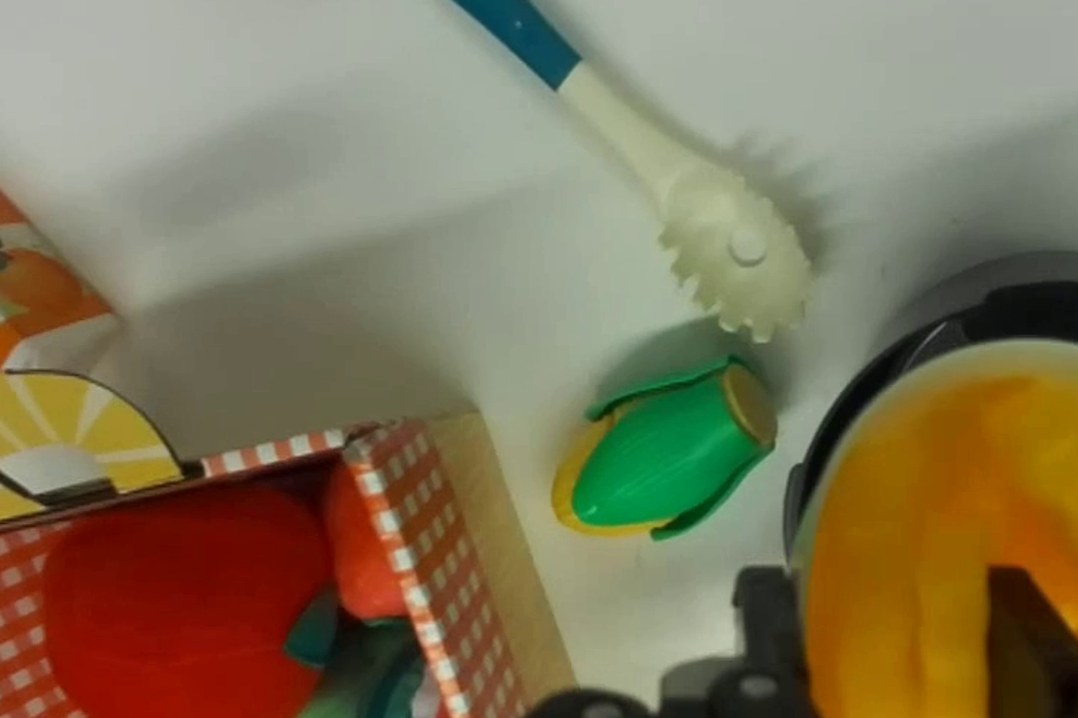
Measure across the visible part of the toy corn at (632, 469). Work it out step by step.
True size ≈ 7.4 cm
Opposite edges: (552, 498), (776, 420)
Apparent size = √((776 − 552)² + (498 − 420)²) = 237 px
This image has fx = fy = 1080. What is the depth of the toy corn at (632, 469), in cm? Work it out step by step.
Depth = focal length × true size / apparent size = 1080 × 7.4 / 237 = 33.7 cm
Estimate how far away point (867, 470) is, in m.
0.168
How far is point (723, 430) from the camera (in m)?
0.307
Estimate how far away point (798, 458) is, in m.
0.341
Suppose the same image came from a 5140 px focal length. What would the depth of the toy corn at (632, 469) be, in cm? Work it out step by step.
Depth = focal length × true size / apparent size = 5140 × 7.4 / 237 = 160.5 cm
